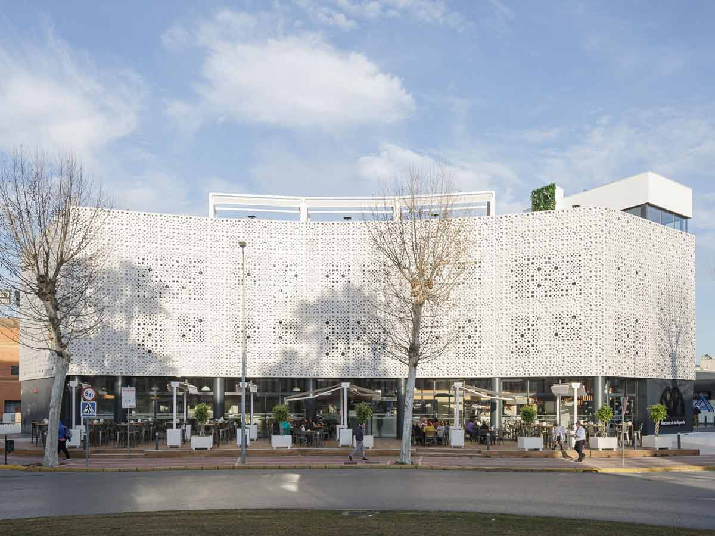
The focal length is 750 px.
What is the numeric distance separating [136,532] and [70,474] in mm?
15080

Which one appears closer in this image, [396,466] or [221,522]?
[221,522]

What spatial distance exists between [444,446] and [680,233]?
69.2ft

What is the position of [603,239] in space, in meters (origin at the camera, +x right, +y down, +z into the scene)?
(13.12, -1.51, 40.19)

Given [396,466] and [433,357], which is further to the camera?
[433,357]

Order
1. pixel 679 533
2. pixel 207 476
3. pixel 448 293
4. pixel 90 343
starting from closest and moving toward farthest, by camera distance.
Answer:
pixel 679 533 < pixel 207 476 < pixel 448 293 < pixel 90 343

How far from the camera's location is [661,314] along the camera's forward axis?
4319 centimetres

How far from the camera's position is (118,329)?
40875 mm

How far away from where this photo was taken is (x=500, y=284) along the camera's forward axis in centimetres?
4178

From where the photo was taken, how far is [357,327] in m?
42.8

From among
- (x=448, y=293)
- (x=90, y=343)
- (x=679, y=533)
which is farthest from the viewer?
(x=90, y=343)

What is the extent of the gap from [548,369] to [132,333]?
74.3ft

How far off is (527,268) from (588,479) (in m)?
18.7

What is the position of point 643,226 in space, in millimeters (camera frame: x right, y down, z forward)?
(16280, -2389, 42812)

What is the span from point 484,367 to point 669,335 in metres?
11.5

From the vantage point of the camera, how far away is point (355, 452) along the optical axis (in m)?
29.6

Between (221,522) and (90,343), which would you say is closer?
(221,522)

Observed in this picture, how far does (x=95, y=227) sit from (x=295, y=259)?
11048 mm

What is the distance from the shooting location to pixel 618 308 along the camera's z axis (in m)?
40.5

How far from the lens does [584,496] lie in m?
19.0

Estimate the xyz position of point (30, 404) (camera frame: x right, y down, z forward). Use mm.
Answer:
(-20849, 8685, 48031)

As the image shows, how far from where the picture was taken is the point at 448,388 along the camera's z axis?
43719 millimetres

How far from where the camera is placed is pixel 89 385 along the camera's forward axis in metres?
39.2
